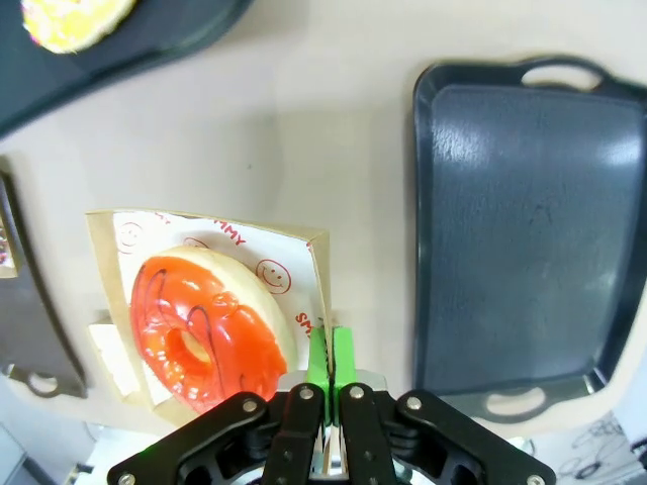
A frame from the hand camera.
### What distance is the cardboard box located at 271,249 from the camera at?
14.5 centimeters

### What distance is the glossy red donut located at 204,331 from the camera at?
14.3 centimeters

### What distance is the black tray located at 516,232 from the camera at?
32.2 centimeters

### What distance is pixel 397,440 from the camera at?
9.3 centimeters

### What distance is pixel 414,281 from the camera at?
35.5 centimeters

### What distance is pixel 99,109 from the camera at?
30.2 centimeters

